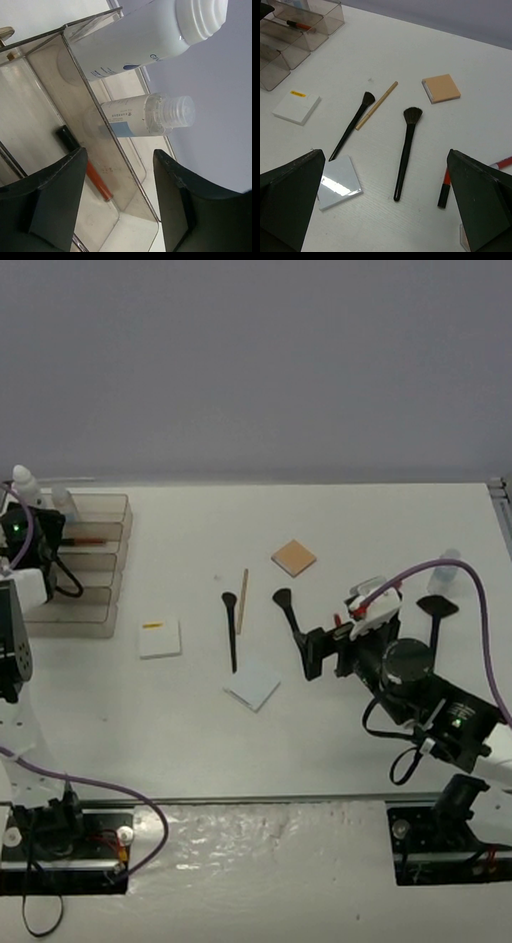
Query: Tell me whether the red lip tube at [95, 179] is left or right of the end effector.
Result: left
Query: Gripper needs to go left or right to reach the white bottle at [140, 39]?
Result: right
